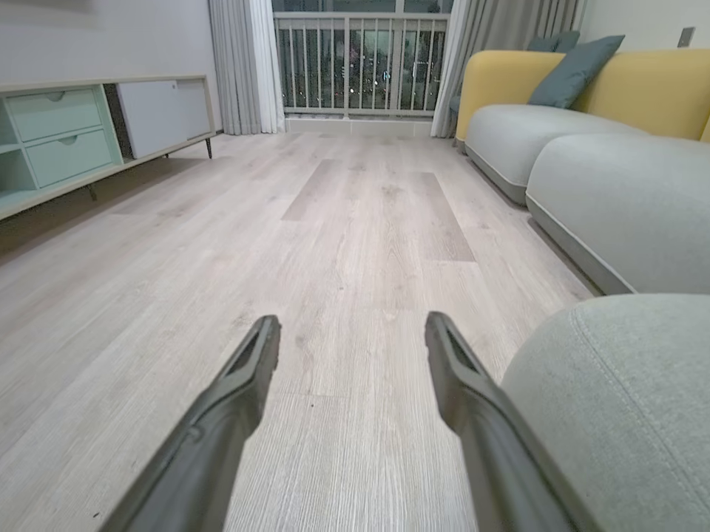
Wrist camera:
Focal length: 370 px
Has the seat at (652, 398) got more than 0.6 meters of space between it and the camera? (Y/N) -> N
Distance from camera to pixel (683, 121) minus distance to pixel (66, 377): what is it? -> 0.72 meters
Taking 0.1 meters as the threshold, is pixel (609, 369) beyond it from the camera? (Y/N) -> Y
Kindly provide the distance between pixel (609, 369) and pixel (63, 151). -> 1.76 meters
how far apart pixel (3, 54) and the seat at (652, 398) -> 2.26 meters
Looking at this photo, is pixel (500, 58) farther from the camera than pixel (63, 151)? (Y/N) -> Y
Estimate depth: pixel (3, 54). -> 1.44 meters
How far apart, point to point, are pixel (683, 121) and pixel (703, 60)? -> 0.25 meters
